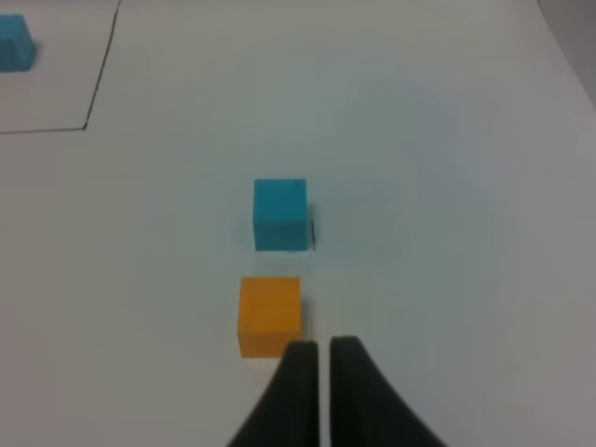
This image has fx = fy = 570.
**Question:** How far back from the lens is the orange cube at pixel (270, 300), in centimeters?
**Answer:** 37.2 centimetres

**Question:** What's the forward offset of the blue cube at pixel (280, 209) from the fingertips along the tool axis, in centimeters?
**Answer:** 29.2 centimetres

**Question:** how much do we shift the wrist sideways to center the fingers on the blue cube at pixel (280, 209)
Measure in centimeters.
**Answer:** 0.8 centimetres to the left

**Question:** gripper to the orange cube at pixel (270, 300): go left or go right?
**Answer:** Left

